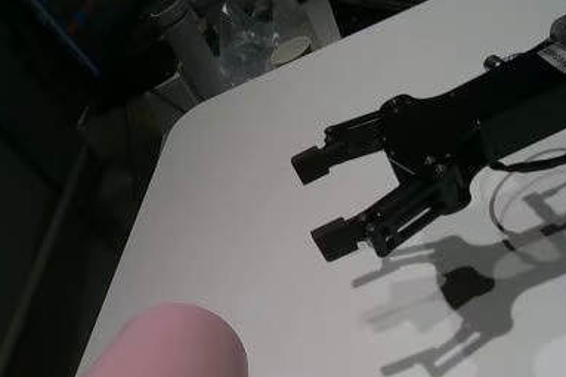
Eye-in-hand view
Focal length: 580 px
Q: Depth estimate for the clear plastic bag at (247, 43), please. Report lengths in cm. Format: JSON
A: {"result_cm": 111.0}
